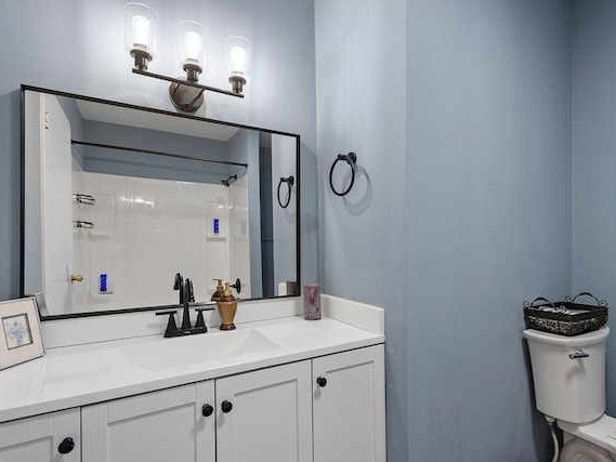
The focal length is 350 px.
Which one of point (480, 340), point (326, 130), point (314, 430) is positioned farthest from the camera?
point (326, 130)

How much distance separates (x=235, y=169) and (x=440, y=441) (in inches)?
57.0

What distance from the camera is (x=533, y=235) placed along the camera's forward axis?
1724mm

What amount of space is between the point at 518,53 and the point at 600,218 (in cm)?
91

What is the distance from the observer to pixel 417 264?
53.0 inches

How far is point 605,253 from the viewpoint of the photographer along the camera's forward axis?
1.77 meters

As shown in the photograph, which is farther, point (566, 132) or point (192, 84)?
point (566, 132)

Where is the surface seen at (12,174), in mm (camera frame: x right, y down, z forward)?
(-1048, -200, 1254)

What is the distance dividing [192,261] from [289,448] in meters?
0.84

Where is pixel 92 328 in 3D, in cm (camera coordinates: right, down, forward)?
(-83, 37, 136)

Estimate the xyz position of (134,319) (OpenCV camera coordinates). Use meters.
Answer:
(-0.70, 0.36, 1.44)

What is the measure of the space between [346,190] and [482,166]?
1.94ft

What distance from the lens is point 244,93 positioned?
5.65ft

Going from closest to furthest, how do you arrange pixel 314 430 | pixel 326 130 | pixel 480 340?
pixel 314 430 → pixel 480 340 → pixel 326 130

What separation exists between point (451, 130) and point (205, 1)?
125 cm

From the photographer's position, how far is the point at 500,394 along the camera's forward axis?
5.21 ft

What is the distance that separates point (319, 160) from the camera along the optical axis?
1899 mm

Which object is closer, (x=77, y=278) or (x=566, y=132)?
(x=77, y=278)

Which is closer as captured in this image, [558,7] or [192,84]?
[192,84]

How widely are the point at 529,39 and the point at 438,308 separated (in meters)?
1.40

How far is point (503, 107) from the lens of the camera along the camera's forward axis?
1620 mm

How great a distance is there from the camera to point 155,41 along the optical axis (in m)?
1.44

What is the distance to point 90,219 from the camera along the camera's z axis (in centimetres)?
138
